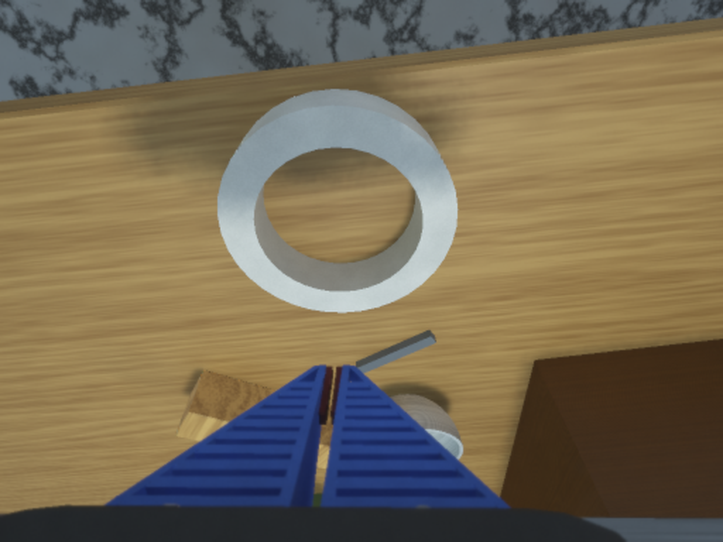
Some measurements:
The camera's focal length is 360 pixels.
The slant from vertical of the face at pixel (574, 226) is 90°.
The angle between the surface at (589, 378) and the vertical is 0°.
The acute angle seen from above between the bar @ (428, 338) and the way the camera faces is 58°.
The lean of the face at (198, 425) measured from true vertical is 90°.
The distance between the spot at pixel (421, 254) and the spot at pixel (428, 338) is 8.6 cm.
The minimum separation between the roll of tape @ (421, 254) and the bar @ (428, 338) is 5.8 cm.
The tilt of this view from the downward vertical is 39°.
